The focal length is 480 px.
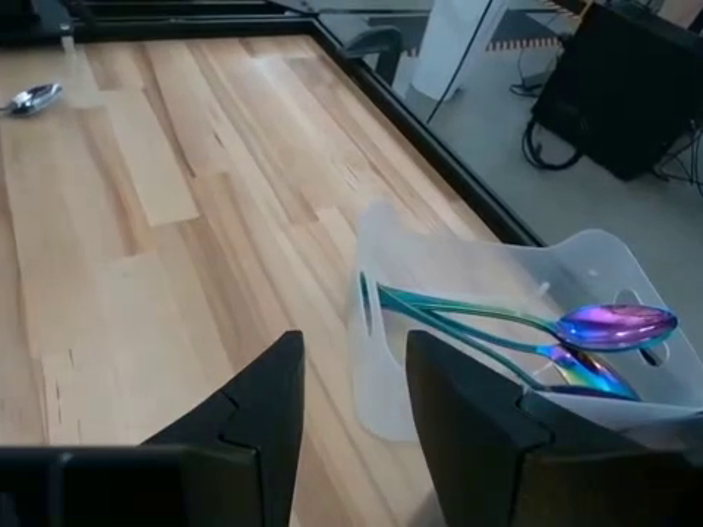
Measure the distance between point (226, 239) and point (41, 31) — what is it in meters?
0.335

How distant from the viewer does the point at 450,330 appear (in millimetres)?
331

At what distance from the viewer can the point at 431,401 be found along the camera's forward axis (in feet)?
0.300

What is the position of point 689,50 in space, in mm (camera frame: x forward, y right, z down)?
(1873, 1265, -801)

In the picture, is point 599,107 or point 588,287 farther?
point 599,107

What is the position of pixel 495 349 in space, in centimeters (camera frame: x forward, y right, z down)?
(34.0, 10.0, 6.0)

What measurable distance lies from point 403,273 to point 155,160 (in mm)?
241

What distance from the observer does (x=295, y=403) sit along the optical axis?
0.272 feet

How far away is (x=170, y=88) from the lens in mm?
495

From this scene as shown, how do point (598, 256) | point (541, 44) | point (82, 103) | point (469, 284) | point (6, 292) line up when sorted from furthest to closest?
point (541, 44) → point (82, 103) → point (469, 284) → point (598, 256) → point (6, 292)

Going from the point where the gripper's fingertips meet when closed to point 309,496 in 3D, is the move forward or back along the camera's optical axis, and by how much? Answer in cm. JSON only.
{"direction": "forward", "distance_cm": 15.4}

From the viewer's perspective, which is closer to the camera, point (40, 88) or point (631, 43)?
point (40, 88)

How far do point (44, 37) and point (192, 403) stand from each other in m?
0.448

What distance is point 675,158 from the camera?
248.0 centimetres

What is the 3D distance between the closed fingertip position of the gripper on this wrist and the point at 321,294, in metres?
0.252

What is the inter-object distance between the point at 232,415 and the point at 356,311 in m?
0.294

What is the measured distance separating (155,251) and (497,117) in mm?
2320

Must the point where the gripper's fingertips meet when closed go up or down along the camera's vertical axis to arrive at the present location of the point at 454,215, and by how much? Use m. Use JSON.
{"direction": "up", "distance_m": 0.065}

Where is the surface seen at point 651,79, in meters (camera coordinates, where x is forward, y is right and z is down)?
(1.981, 1.194, -0.735)

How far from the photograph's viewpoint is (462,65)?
220.1 cm

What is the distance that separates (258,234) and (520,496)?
0.342 metres

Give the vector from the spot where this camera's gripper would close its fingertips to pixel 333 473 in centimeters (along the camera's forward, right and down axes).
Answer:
(16.6, -1.3, 10.3)

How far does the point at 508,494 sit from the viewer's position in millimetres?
66

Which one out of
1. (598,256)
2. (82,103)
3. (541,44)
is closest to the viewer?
(598,256)

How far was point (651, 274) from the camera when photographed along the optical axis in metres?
1.855

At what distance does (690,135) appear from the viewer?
89.59 inches

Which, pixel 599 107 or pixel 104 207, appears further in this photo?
pixel 599 107
